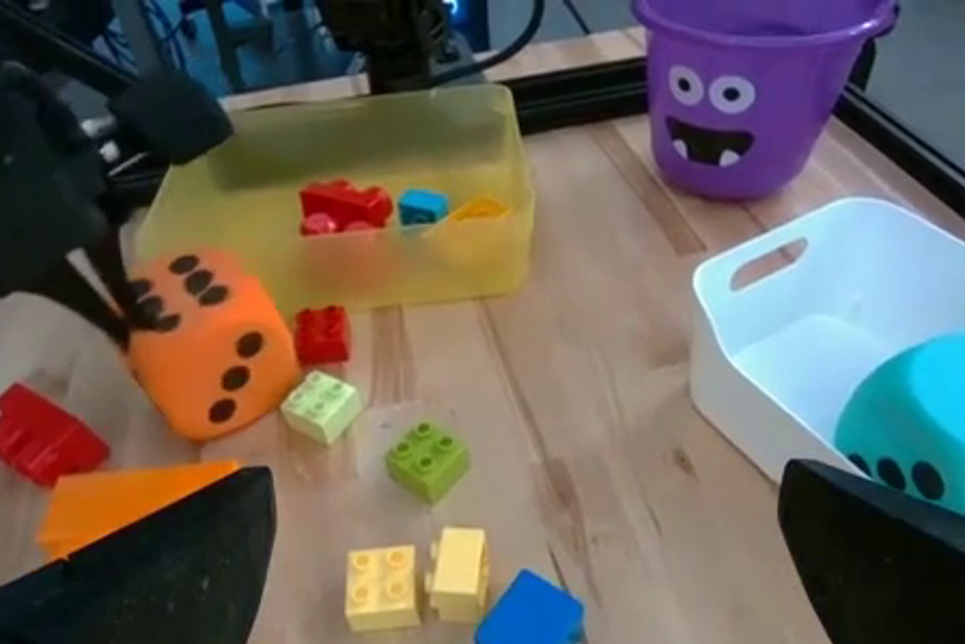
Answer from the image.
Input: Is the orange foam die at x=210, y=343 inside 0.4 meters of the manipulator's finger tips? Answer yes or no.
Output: Yes
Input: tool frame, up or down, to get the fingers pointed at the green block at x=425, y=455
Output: down
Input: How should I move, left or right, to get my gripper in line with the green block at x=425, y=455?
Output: left
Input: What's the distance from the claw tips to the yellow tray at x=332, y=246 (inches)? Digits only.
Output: 13.9
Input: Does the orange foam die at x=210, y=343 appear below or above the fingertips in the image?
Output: Above
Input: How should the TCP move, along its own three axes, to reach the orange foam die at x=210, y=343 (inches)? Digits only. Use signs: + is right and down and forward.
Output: -6.0, 2.1, 10.1
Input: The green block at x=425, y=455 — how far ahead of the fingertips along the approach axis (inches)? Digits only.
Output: 9.2
